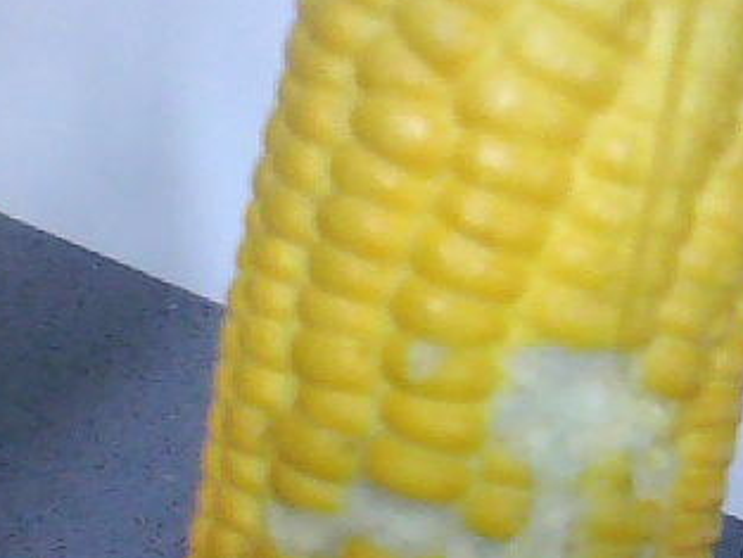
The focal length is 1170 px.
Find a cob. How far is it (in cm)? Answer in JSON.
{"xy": [518, 210], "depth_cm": 8.5}
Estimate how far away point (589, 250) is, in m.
0.09
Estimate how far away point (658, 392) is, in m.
0.09
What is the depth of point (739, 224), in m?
0.09
